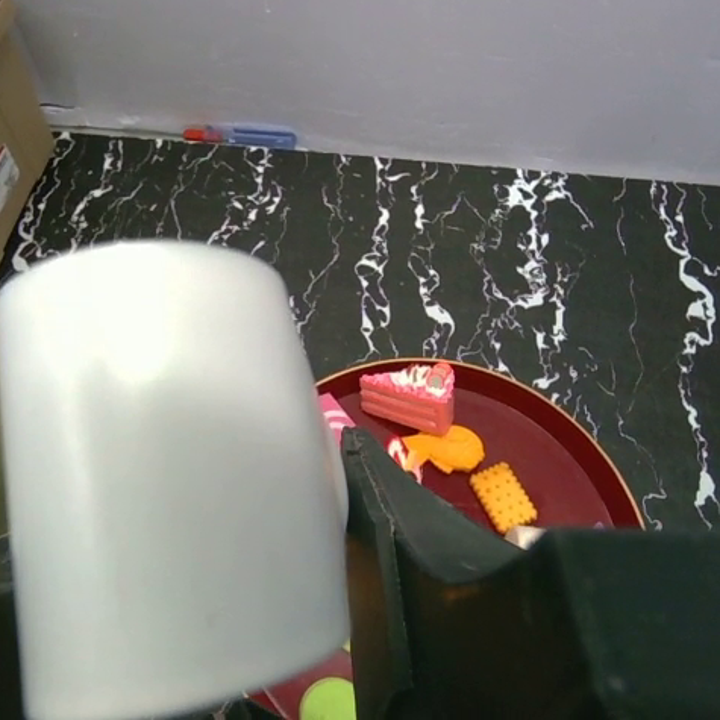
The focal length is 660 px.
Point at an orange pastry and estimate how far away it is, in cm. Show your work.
Position in the image: (452, 450)
Opposite edges: (412, 460), (481, 442)
Span in pixels = sqrt((481 - 412)**2 + (460 - 442)**2) = 71 px
Physical span ~ 5.3 cm
Depth = focal length * physical span / span in pixels = 660 * 5.3 / 71 = 49.3 cm
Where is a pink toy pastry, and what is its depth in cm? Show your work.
Position in the image: (408, 394)
Opposite edges: (361, 398), (452, 398)
Span in pixels = 452 - 361 = 91 px
Physical span ~ 7.1 cm
Depth = focal length * physical span / span in pixels = 660 * 7.1 / 91 = 51.5 cm
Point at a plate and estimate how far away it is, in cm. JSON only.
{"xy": [532, 435], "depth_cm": 50.6}
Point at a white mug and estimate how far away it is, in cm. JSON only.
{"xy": [176, 488], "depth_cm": 8.1}
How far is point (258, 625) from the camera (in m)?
0.080
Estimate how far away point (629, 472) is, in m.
0.493
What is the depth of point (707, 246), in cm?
58.0
